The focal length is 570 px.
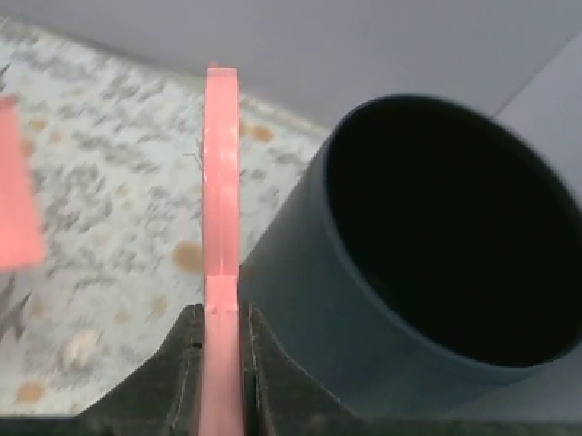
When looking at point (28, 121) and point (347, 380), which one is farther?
point (28, 121)

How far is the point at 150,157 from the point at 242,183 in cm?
11.2

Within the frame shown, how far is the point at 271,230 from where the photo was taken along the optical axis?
45.9cm

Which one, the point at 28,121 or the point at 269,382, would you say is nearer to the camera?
the point at 269,382

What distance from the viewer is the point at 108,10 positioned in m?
0.693

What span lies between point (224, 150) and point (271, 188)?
21.56 inches

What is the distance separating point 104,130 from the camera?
653 mm

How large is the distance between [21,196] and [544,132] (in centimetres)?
51.6

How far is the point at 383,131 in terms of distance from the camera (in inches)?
18.27

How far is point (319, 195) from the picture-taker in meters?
0.365

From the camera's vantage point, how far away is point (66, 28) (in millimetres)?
716

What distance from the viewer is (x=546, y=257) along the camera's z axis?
483mm

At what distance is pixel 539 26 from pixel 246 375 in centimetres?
64.4

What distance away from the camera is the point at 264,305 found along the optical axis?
46.0 cm

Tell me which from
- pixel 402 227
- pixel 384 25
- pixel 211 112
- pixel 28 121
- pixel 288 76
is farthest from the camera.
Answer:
pixel 288 76

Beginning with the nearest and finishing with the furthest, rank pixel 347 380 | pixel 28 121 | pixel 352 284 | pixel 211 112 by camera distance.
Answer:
pixel 211 112 → pixel 352 284 → pixel 347 380 → pixel 28 121

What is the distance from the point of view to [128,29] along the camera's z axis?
709mm

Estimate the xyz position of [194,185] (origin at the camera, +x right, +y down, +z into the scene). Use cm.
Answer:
(-11.3, -3.8, 65.8)

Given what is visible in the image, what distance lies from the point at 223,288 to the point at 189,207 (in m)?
0.511

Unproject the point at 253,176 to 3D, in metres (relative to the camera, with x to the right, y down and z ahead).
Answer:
(-0.046, -0.050, 0.695)

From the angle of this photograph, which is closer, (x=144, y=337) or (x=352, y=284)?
(x=352, y=284)

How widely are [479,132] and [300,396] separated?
435 millimetres

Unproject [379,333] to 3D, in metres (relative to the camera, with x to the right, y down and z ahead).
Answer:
(0.053, 0.071, 0.354)
